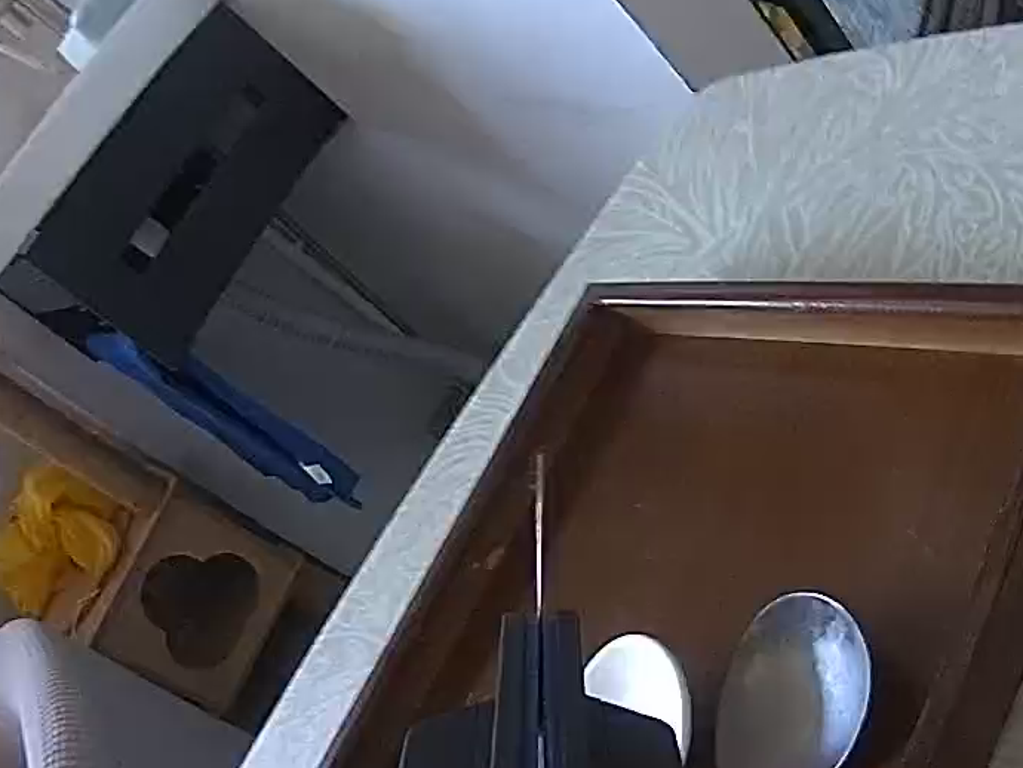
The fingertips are 103 mm off the table.
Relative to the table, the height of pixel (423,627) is 23 mm.
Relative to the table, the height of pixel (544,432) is 20 mm.
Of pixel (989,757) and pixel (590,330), pixel (590,330) is higher.
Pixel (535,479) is 15 mm above the table.
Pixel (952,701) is 29 mm above the table.
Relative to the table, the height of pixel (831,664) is 22 mm.
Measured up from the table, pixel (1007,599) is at 23 mm.
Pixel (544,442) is 18 mm above the table.
